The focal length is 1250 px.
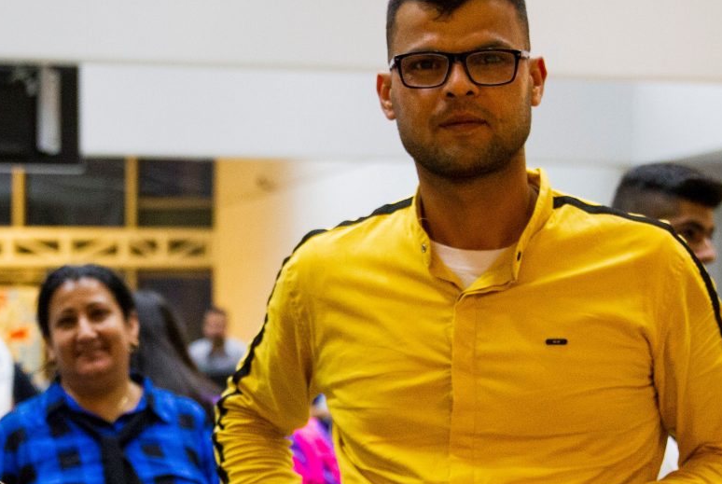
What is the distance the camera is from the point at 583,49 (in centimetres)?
627

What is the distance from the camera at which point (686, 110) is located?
9.05 m

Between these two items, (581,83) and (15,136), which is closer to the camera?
(15,136)

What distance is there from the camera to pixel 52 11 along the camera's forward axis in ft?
19.4

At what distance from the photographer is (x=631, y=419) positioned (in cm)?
160

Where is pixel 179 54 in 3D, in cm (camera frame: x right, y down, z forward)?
(-86, -89, 599)

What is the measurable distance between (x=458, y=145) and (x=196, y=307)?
1601cm

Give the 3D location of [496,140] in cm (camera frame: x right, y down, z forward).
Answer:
(17, -13, 154)

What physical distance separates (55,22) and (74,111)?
990 millimetres

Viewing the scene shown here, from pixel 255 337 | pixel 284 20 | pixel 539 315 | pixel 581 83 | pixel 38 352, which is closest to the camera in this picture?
pixel 539 315

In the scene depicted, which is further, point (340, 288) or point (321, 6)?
point (321, 6)

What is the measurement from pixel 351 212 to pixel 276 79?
276 cm

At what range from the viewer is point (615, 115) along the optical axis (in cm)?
966

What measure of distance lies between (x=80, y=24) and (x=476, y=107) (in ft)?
15.5

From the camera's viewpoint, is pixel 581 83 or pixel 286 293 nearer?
pixel 286 293

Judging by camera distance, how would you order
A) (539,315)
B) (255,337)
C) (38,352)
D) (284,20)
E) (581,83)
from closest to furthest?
(539,315)
(255,337)
(284,20)
(581,83)
(38,352)

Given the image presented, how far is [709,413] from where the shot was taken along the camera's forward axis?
5.24 feet

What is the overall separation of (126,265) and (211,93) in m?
8.38

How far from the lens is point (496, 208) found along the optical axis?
1.64 metres

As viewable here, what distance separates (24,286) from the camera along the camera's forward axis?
629 inches

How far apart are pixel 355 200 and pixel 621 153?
284cm

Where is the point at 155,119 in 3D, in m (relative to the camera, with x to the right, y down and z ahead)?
(-1.48, -0.88, 9.04)

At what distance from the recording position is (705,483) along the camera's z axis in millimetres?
1589
